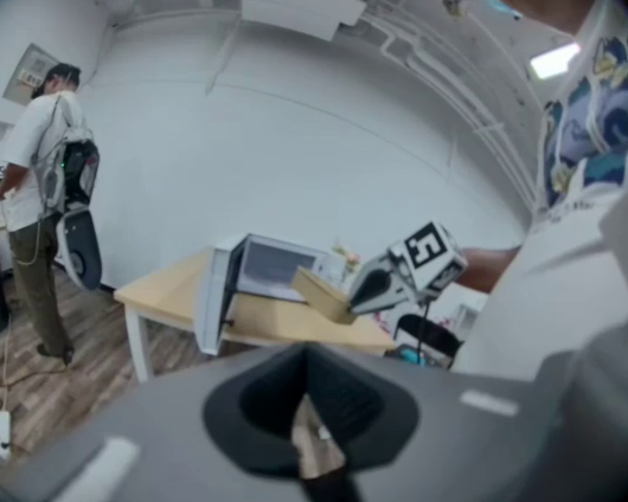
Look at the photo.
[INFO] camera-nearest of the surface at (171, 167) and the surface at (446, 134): surface at (171, 167)
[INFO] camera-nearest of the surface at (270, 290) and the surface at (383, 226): surface at (270, 290)
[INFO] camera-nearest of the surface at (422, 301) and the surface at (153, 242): surface at (422, 301)
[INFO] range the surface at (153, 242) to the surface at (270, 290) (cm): 121.6
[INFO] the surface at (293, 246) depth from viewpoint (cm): 71.1
